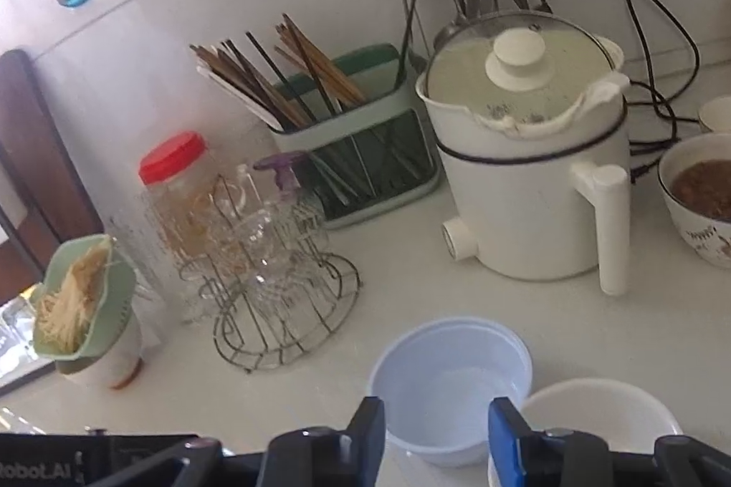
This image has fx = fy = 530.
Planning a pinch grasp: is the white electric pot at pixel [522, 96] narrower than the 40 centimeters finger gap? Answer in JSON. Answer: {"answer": true}
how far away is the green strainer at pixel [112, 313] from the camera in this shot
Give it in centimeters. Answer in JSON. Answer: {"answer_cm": 46.4}
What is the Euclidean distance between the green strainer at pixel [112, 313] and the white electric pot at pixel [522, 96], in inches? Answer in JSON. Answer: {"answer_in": 17.3}
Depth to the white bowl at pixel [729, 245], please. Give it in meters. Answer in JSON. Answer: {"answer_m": 0.380}
